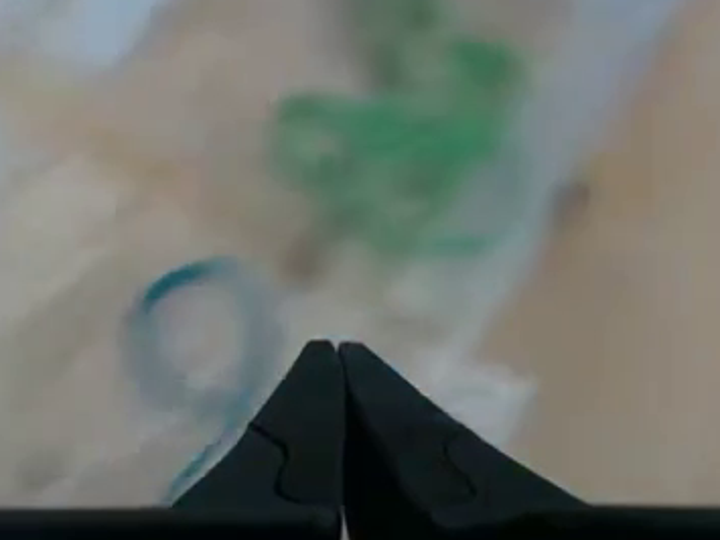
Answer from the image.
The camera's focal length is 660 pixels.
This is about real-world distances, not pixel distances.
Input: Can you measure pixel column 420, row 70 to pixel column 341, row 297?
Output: 7.1 centimeters
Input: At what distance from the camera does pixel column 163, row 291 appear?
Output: 14.3 centimeters
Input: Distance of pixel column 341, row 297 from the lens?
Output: 15.2 centimeters
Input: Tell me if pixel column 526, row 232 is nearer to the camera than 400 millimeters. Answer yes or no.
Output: yes
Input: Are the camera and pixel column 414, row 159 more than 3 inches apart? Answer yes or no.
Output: yes
